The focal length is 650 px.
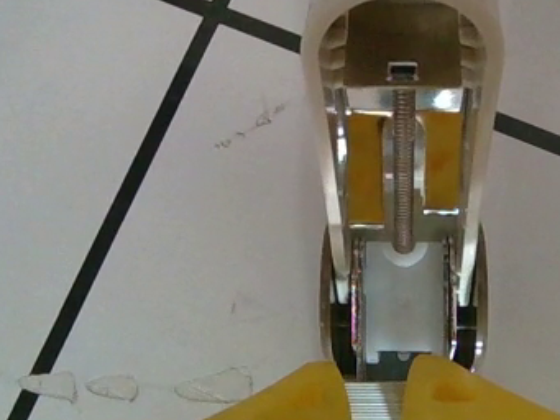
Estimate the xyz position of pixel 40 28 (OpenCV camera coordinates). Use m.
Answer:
(-0.053, -0.041, 0.150)

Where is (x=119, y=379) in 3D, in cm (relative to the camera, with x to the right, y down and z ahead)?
(-3.2, 3.4, 13.7)

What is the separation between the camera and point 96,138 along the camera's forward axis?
0.472ft

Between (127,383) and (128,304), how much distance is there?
1.5 cm

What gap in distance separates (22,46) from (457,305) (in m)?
0.110

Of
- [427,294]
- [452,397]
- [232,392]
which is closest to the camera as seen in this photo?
[452,397]

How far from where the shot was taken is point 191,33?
0.143m

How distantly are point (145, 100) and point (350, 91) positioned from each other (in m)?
0.077

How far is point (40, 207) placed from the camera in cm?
14.4

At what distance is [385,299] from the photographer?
0.352ft

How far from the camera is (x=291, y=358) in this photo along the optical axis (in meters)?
0.130

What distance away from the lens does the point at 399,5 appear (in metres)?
0.071

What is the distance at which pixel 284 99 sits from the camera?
5.40 inches

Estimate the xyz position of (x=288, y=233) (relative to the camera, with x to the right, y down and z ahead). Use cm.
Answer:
(0.2, 0.5, 13.3)

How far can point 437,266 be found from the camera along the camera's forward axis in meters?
0.104

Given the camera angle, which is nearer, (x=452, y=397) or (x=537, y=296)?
(x=452, y=397)

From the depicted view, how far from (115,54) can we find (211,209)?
0.135 ft

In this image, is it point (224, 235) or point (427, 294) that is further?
point (224, 235)

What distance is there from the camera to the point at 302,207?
0.438 feet

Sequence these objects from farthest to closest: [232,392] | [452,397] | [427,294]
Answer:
1. [232,392]
2. [427,294]
3. [452,397]

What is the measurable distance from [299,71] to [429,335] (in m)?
0.062

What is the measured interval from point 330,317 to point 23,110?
0.274 ft
